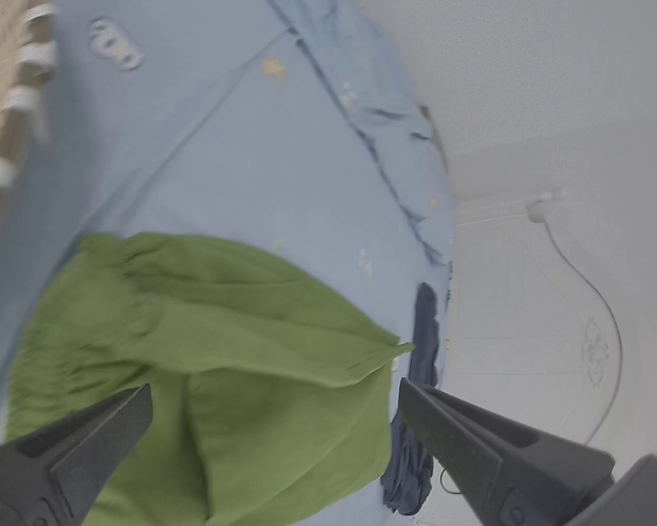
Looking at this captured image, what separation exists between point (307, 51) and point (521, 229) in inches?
45.22

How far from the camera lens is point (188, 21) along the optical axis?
6.83 inches

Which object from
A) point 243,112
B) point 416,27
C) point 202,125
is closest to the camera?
point 202,125

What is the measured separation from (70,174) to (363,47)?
0.497 metres

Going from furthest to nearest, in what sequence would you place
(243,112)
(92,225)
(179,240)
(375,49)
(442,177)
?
1. (442,177)
2. (375,49)
3. (243,112)
4. (179,240)
5. (92,225)

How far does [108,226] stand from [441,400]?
0.185m

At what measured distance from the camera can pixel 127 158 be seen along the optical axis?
0.136 meters

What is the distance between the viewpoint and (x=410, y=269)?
2.118ft

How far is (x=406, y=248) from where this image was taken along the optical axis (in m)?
0.635

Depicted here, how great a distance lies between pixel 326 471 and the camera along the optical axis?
250 millimetres

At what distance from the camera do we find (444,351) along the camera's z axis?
969mm

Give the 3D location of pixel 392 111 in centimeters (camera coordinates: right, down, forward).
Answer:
(13.8, -30.0, 50.1)

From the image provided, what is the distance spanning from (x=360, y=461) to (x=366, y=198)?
1.314 ft

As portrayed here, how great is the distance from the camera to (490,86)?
1182mm

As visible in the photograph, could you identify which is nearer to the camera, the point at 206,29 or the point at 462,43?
the point at 206,29

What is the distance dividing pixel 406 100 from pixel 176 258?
623mm

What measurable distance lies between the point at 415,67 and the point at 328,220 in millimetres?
1348

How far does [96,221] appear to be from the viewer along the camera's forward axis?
0.391 feet

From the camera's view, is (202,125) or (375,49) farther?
(375,49)

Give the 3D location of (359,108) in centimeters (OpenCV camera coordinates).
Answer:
(6.3, -26.7, 43.4)

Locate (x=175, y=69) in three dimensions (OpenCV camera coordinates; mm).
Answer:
(-118, -160, 165)

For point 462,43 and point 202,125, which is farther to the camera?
point 462,43

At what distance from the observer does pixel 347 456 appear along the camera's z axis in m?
0.298
